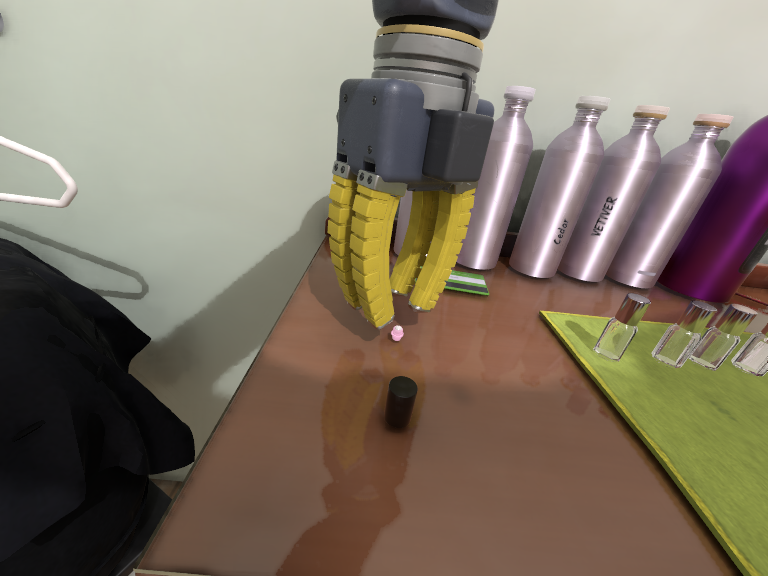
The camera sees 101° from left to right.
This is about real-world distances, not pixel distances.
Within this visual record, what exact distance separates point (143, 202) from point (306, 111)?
297 millimetres

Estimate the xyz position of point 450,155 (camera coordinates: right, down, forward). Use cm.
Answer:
(3.6, -7.1, 17.1)

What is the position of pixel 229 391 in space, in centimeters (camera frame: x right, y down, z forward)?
(-33.3, 22.3, 68.3)

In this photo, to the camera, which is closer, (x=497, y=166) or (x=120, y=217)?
(x=497, y=166)

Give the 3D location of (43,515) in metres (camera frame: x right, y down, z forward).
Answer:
(-0.276, 0.184, 0.257)

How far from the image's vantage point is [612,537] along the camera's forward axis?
0.156 metres

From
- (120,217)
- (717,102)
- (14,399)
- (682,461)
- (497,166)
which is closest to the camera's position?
(682,461)

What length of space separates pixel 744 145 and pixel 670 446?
15.47 inches

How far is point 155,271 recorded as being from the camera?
0.551 m

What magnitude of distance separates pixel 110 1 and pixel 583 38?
57.1 centimetres

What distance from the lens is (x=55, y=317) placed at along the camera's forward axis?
0.995ft

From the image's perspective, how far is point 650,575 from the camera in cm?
14.4

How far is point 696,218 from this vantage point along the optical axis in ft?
1.359

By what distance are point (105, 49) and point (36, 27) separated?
0.081 meters

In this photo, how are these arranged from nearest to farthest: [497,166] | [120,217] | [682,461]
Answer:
[682,461], [497,166], [120,217]

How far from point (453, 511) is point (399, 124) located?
0.199m

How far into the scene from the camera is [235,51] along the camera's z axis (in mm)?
400

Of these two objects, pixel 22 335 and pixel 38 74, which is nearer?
pixel 22 335

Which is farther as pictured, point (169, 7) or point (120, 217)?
point (120, 217)

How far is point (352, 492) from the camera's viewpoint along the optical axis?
0.160 m

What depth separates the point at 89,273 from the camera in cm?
55.7

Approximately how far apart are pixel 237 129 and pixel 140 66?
0.133 m

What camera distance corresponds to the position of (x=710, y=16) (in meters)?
0.372
